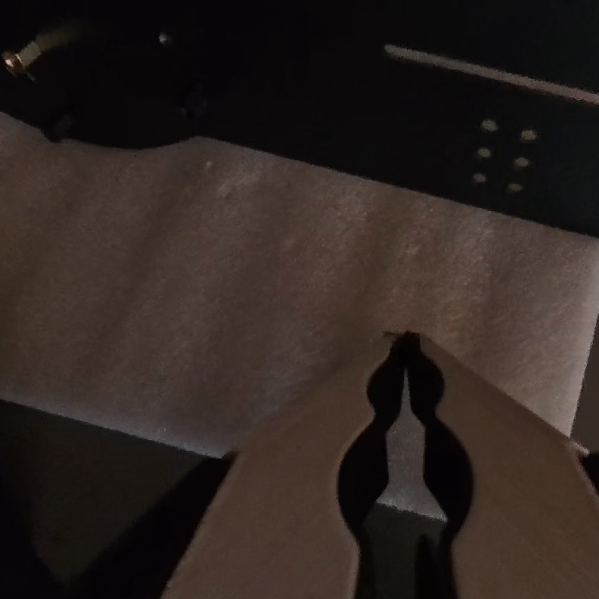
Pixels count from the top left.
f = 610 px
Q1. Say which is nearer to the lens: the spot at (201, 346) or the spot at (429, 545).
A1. spot at (429, 545)

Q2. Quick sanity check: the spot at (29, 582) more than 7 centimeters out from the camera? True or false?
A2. true

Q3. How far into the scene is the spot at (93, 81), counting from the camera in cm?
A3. 20.3

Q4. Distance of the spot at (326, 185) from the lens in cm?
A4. 19.1

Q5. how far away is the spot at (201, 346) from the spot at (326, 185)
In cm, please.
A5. 6.0

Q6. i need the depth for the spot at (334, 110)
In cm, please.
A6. 17.4

